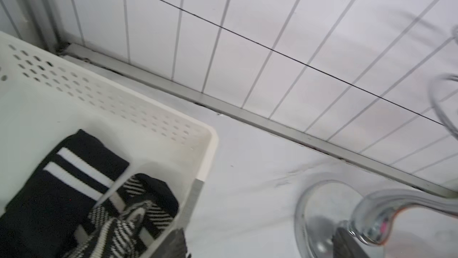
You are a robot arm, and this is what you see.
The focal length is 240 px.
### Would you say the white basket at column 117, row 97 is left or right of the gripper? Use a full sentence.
In the photo, the white basket at column 117, row 97 is found to the left of the gripper.

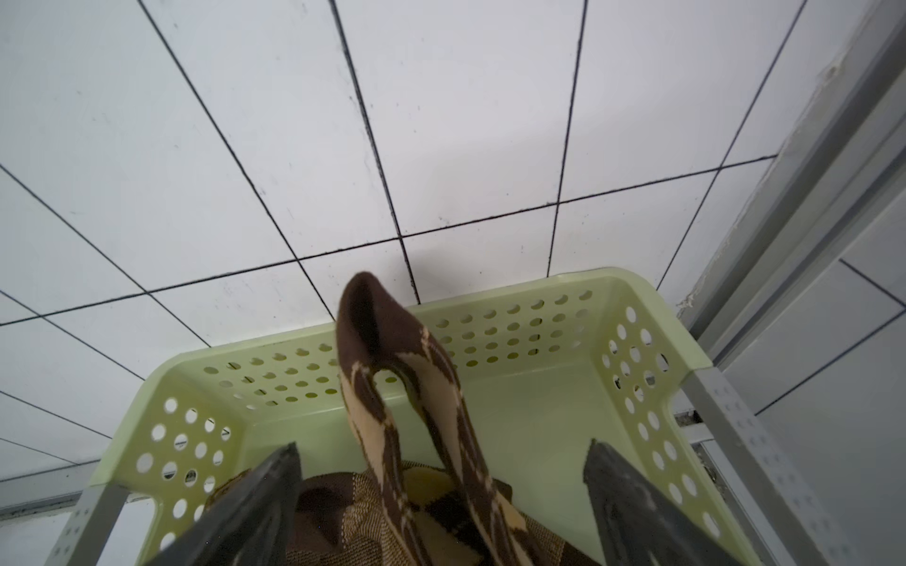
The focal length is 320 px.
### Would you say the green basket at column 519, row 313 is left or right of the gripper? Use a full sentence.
In the photo, the green basket at column 519, row 313 is found to the right of the gripper.

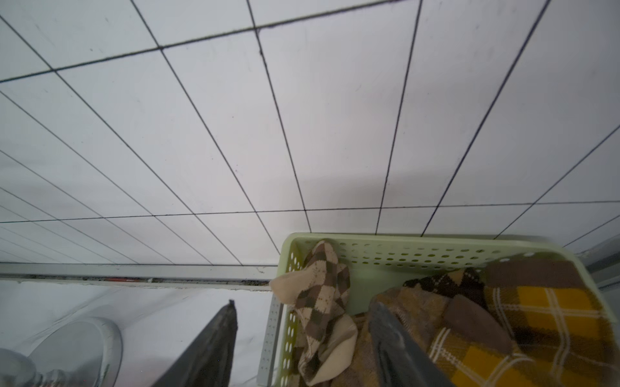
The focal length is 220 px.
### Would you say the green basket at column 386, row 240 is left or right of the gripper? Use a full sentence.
In the photo, the green basket at column 386, row 240 is found to the right of the gripper.

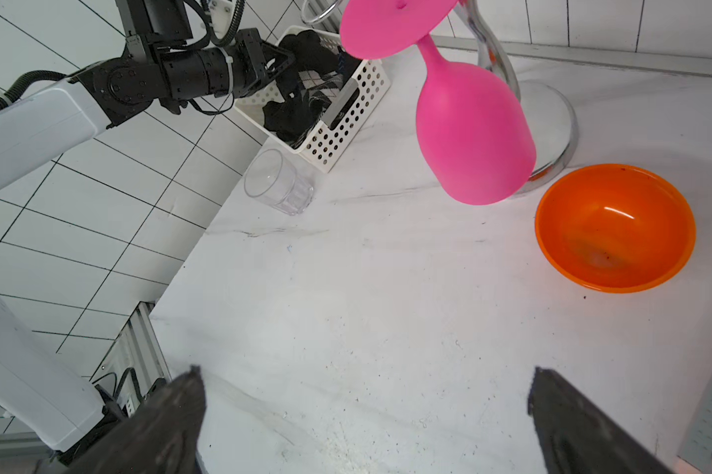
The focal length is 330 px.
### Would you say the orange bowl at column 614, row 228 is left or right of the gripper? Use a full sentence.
In the photo, the orange bowl at column 614, row 228 is found to the right of the gripper.

